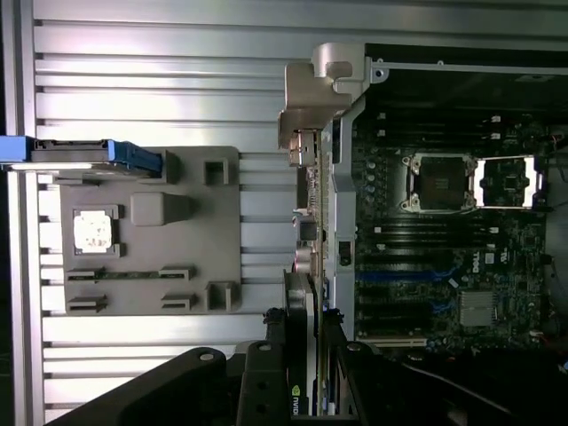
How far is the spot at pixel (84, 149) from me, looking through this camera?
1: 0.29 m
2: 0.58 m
1
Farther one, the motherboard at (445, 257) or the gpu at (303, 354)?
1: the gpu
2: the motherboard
2
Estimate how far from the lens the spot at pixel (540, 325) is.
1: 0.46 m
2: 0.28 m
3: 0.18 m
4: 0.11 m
1
